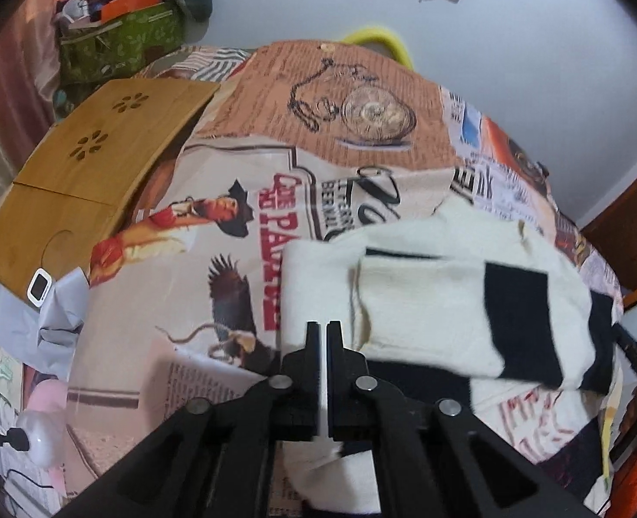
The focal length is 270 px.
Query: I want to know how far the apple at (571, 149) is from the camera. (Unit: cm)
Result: no apple visible
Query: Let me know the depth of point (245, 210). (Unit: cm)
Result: 24.6
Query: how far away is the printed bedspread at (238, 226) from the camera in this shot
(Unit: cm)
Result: 23.2
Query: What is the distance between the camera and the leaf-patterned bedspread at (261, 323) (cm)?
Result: no leaf-patterned bedspread in this image
